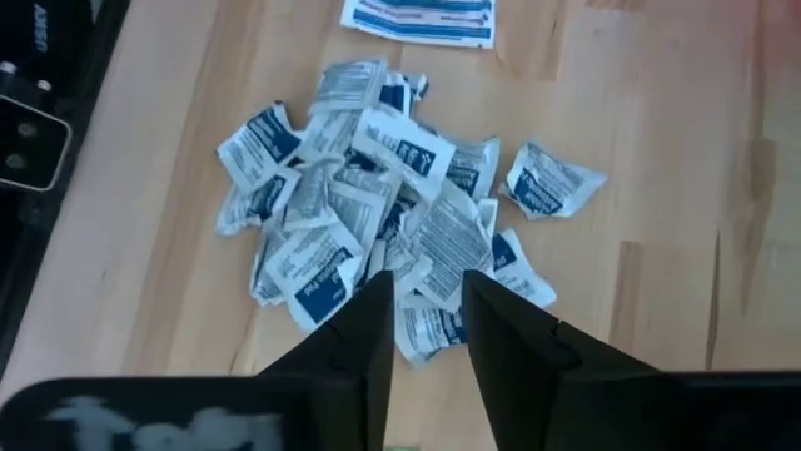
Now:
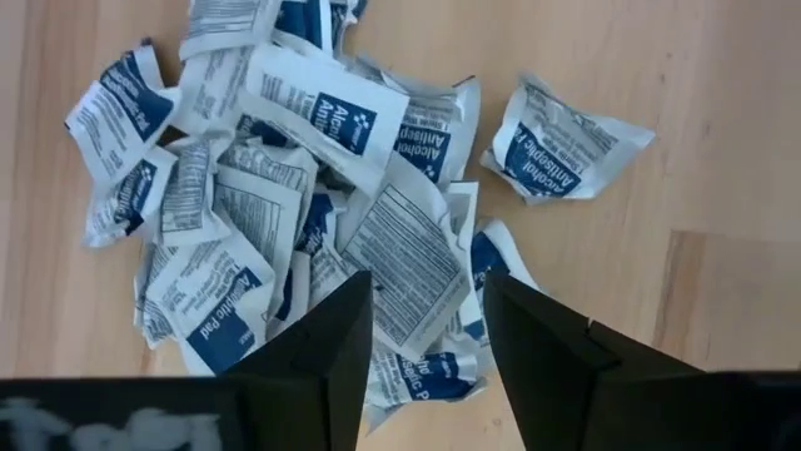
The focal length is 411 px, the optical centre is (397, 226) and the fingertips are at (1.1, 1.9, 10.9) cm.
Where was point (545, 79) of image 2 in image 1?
[540, 140]
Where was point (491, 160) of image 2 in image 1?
[505, 190]
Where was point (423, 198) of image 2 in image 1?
[464, 206]
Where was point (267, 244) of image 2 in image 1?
[357, 233]
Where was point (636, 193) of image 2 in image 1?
[598, 215]
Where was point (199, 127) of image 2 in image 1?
[314, 157]
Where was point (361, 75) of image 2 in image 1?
[426, 131]
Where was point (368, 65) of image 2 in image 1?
[427, 126]
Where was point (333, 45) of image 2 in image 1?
[409, 112]
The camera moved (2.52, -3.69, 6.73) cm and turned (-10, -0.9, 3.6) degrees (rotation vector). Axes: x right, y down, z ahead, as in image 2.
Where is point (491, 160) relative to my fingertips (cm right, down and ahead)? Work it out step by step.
Same point in image 1: (505, 190)
Lens distortion: small
Without the rotation = (505, 190) rotated by (10, 0.9, -3.6) degrees = (511, 108)
Disparity in y = 108 - 160 = -52 px
Pixels from centre = 108 - 226 = -118 px
Depth = (focal length * move down - pixels from centre * move ahead) / disparity = (411 * (-3.69) - (-118) * 6.73) / (-52) = (-1516.59 - (-794.14)) / (-52) = -722.45 / (-52) = 13.9 cm
Right of the camera = (x - centre x) * depth / focal length = (491 - 397) * 13.9 / 411 = 3.2 cm
Down from the camera = (y - centre y) * depth / focal length = (160 - 226) * 13.9 / 411 = -2.2 cm
From the fingertips = (right, down, depth) - fingertips = (3.2, -2.2, 13.9) - (1.1, 1.9, 10.9) = (2.1, -4.1, 3.0) cm
Between the fingers? no
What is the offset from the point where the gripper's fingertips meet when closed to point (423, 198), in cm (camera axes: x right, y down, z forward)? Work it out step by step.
Same point in image 1: (464, 206)
Lens distortion: small
Without the rotation = (464, 206) rotated by (10, 0.9, -3.6) degrees = (469, 128)
Disparity in y = 128 - 198 = -70 px
Pixels from centre = 128 - 226 = -98 px
Depth = (focal length * move down - pixels from centre * move ahead) / disparity = (411 * (-3.69) - (-98) * 6.73) / (-70) = (-1516.59 - (-659.54)) / (-70) = -857.05 / (-70) = 12.2 cm
Right of the camera = (x - centre x) * depth / focal length = (423 - 397) * 12.2 / 411 = 0.8 cm
Down from the camera = (y - centre y) * depth / focal length = (198 - 226) * 12.2 / 411 = -0.8 cm
From the fingertips = (right, down, depth) - fingertips = (0.8, -0.8, 12.2) - (1.1, 1.9, 10.9) = (-0.3, -2.7, 1.3) cm
Between the fingers? no
